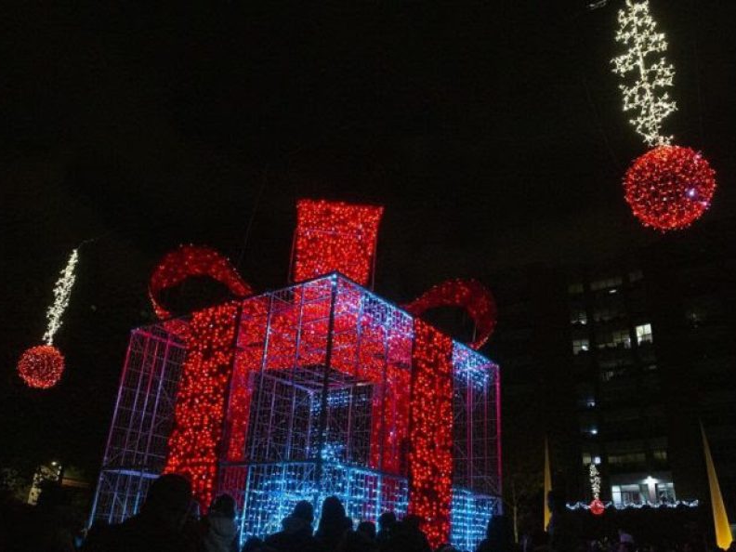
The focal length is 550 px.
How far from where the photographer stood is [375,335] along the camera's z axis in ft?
38.8

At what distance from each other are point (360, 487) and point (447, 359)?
3.31 m

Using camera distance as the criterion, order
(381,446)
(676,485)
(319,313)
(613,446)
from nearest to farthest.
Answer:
(381,446)
(319,313)
(676,485)
(613,446)

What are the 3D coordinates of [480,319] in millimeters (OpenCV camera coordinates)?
(2487, 955, 12000)

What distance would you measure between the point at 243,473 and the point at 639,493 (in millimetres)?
39223

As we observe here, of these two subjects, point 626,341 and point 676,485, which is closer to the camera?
point 676,485

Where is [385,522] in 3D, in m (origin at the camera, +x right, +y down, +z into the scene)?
(0.19, 2.65, 5.90)

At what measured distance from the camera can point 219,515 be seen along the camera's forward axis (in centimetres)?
483

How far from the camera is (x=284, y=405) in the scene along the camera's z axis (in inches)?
550

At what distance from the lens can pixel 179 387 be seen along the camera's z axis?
11014 millimetres

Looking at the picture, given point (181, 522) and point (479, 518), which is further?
point (479, 518)

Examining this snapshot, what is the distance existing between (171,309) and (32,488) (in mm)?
13347

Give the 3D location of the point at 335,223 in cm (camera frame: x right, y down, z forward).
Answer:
(-68, -113, 1188)

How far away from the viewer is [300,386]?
45.0 ft

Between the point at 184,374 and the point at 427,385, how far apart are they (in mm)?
4809

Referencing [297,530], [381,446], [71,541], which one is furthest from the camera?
[381,446]

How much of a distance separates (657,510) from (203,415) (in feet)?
105

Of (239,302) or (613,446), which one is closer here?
(239,302)

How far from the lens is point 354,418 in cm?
1401

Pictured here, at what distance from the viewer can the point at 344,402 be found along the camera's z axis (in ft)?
47.3

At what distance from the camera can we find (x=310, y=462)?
8208 mm

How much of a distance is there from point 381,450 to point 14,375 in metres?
11.3

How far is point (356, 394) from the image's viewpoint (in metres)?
13.9
